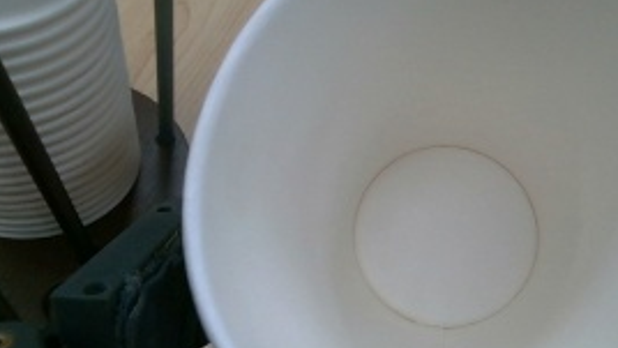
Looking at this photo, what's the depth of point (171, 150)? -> It's 23.8 cm away.
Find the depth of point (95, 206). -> The camera is 20.5 cm from point (95, 206).
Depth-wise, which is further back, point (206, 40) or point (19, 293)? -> I'd go with point (206, 40).
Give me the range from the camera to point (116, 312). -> Somewhere near 6.7 cm.
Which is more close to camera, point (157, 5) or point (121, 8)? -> I'd say point (157, 5).
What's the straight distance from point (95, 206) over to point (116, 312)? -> Roughly 15.0 cm.
